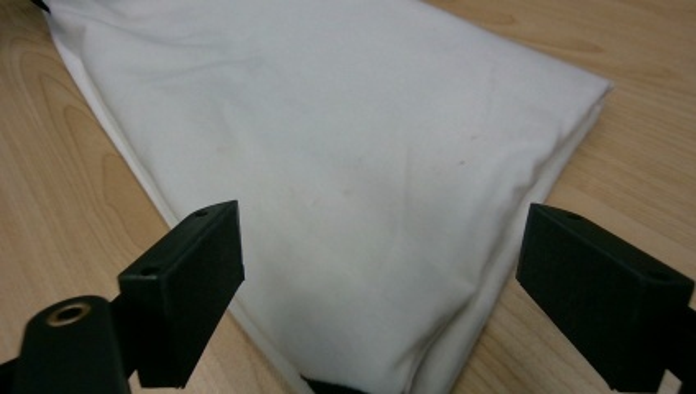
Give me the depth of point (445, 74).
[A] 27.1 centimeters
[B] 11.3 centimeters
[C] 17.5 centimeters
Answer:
[C]
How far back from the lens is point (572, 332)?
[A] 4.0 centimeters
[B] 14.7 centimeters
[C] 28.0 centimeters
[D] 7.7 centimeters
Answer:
[D]
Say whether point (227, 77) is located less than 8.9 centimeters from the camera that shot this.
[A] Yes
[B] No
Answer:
[B]
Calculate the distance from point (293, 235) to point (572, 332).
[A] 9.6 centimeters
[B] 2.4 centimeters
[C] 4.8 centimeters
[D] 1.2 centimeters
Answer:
[A]
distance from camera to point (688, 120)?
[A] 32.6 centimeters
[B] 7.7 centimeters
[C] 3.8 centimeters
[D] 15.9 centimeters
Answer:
[D]
